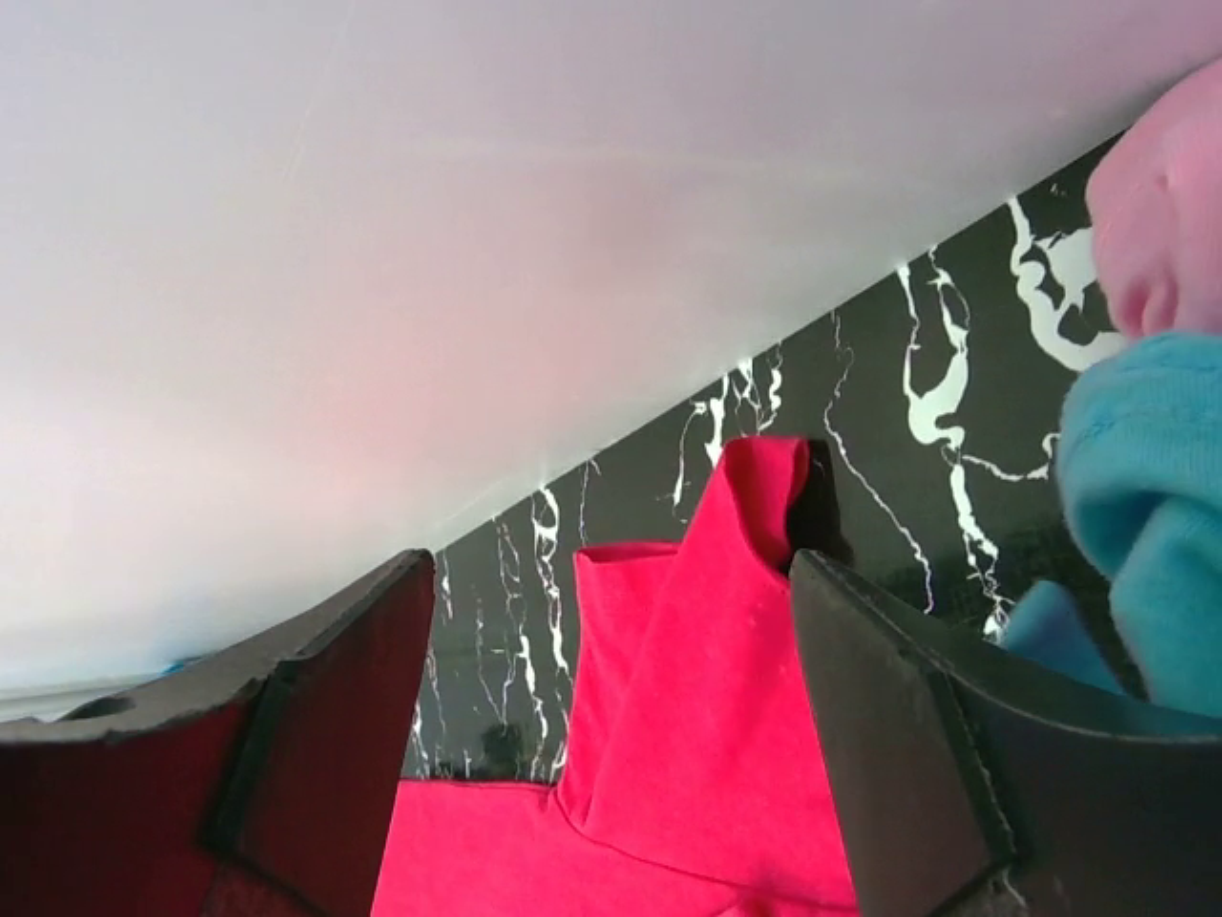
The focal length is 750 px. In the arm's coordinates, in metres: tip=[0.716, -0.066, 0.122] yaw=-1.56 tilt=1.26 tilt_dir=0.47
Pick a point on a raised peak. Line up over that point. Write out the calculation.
Raised peak: pixel (707, 765)
Where the gripper would land: (909, 566)
Error right in the image ~ -0.084 m
Error up in the image ~ -0.068 m
Image right, in the arm's axes = (cos(yaw), sin(yaw)) = (cos(-1.56), sin(-1.56)) = (0.011, -1.000)
Image up, in the arm's axes = (-sin(yaw), cos(yaw)) = (1.000, 0.011)
Move = error right * image right + error up * image up = -0.084 * (0.011, -1.000) + (-0.068) * (1.000, 0.011) = (-0.069, 0.083) m
Target = tip + move = (0.716, -0.066) + (-0.069, 0.083) = (0.647, 0.017) m
Distance to move = sqrt((-0.069)**2 + 0.083**2) = 0.108 m
Lined up before the move (within 0.02 m)? 0.108 >= 0.02, so no
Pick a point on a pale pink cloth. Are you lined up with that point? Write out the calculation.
Pale pink cloth: pixel (1165, 230)
Where the gripper would land: (909, 566)
Error right in the image ~ 0.075 m
Error up in the image ~ 0.064 m
Image right, in the arm's axes = (cos(yaw), sin(yaw)) = (cos(-1.56), sin(-1.56)) = (0.011, -1.000)
Image up, in the arm's axes = (-sin(yaw), cos(yaw)) = (1.000, 0.011)
Move = error right * image right + error up * image up = 0.075 * (0.011, -1.000) + 0.064 * (1.000, 0.011) = (0.065, -0.074) m
Target = tip + move = (0.716, -0.066) + (0.065, -0.074) = (0.781, -0.140) m
Distance to move = sqrt(0.065**2 + (-0.074)**2) = 0.098 m
Lined up (within 0.02 m)? 0.098 >= 0.02, so no
